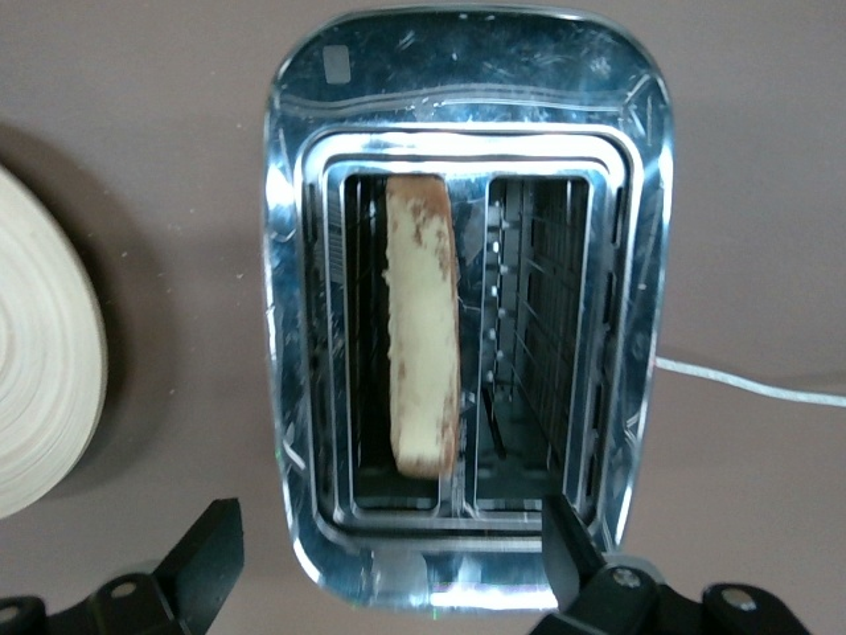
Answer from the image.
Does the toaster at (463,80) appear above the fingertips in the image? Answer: Yes.
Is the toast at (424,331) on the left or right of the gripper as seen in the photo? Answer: Hmm, right.
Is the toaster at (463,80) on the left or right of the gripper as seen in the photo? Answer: Hmm, right.
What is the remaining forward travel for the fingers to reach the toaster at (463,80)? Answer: About 2.7 centimeters.
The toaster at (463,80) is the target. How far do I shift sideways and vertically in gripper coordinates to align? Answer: Move the gripper 2.4 centimeters to the right and 14.0 centimeters up.
